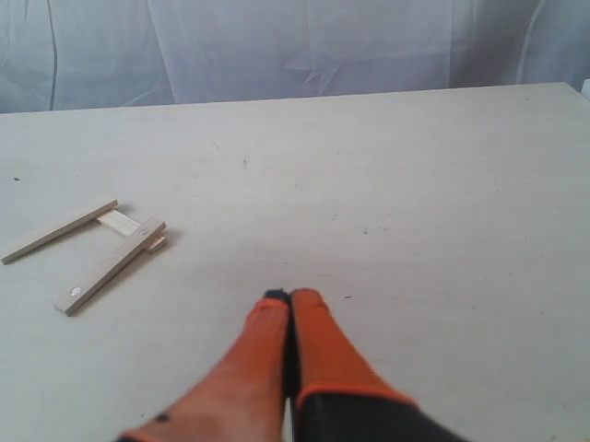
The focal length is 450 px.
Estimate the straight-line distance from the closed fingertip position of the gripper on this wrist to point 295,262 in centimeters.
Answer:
26.5

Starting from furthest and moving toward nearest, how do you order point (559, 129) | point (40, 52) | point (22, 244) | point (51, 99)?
point (51, 99), point (40, 52), point (559, 129), point (22, 244)

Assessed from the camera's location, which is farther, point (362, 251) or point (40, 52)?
point (40, 52)

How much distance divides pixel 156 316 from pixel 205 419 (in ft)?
1.00

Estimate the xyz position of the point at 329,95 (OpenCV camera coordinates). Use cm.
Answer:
(6.1, -18.4, 77.4)

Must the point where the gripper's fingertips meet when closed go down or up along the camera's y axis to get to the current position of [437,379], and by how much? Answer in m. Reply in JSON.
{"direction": "down", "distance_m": 0.080}

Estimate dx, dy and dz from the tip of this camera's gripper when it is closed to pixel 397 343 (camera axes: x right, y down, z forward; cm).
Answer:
(7.2, 6.4, 19.2)

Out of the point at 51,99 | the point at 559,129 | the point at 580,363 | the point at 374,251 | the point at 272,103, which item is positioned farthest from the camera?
the point at 51,99

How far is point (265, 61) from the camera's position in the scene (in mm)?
751

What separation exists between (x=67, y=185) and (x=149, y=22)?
348 mm

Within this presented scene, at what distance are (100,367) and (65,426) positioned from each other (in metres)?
0.04

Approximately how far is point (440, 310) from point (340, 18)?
1.700ft

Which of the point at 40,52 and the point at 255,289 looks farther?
the point at 40,52

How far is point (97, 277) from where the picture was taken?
15.19 inches

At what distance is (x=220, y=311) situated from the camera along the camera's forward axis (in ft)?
1.14

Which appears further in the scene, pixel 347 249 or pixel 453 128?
pixel 453 128

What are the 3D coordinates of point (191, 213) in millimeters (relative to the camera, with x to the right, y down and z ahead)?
(-102, 10, 455)

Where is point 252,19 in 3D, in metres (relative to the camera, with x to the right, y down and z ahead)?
(-0.065, -0.287, 0.715)

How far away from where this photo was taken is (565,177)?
18.13 inches

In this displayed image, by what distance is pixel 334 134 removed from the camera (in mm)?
572

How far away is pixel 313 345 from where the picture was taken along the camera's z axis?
8.7cm

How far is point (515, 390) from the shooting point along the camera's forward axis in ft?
0.92

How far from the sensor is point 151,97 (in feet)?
2.66

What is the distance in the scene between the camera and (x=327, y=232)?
0.41 meters

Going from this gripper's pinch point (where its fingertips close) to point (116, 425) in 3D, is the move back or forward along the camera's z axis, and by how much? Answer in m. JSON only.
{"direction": "forward", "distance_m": 0.159}

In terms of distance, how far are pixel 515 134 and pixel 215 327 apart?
16.32 inches

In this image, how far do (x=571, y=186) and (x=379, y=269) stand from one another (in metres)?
0.23
